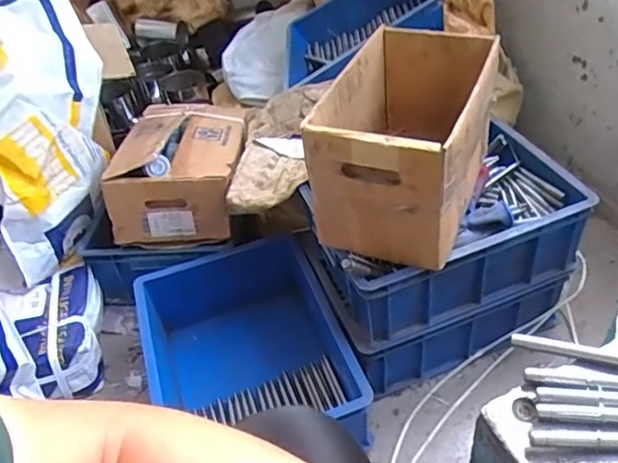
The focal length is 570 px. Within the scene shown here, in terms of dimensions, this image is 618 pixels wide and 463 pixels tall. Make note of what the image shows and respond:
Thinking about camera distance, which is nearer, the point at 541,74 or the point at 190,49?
the point at 541,74

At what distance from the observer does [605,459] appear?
40.1cm

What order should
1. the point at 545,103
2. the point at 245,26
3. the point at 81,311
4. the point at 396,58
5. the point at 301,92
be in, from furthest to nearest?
1. the point at 245,26
2. the point at 545,103
3. the point at 301,92
4. the point at 81,311
5. the point at 396,58

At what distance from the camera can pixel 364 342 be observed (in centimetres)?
84.6

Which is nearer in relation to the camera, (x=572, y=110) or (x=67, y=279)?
(x=67, y=279)

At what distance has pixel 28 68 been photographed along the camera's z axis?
104.5 cm

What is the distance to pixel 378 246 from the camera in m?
0.776

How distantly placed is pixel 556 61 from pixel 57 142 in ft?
3.482

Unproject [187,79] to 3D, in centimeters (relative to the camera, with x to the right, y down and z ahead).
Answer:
(-32.5, -41.0, 155.7)

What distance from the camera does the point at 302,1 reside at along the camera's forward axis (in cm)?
159.6

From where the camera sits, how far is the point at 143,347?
1083mm

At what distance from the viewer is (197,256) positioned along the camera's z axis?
1052 millimetres

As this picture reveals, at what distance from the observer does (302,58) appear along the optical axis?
145.2cm

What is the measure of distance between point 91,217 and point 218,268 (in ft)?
0.994

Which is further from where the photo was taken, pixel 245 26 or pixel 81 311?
pixel 245 26

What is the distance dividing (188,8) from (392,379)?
50.29 inches

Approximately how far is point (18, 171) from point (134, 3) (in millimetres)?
923

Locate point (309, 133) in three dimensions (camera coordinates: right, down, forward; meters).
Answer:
(0.002, -0.121, 0.704)

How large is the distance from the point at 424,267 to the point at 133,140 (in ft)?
2.081

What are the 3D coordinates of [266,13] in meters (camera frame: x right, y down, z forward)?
(-0.116, -0.600, 1.576)

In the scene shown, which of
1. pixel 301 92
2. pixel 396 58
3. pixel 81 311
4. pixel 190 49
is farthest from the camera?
pixel 190 49

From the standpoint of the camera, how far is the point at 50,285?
1.071 m

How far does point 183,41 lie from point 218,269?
39.69 inches
